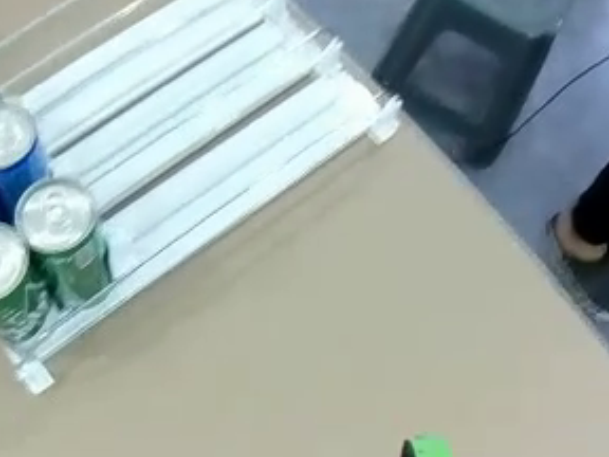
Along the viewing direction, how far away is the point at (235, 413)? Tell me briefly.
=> 0.566 m or so.
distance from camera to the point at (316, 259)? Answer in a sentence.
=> Its depth is about 0.620 m.
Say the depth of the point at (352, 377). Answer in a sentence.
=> The point at (352, 377) sits about 0.588 m away.
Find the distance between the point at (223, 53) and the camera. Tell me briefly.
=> Close to 0.679 m.
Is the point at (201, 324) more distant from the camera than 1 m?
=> No
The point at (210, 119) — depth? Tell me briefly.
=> Depth: 0.651 m.
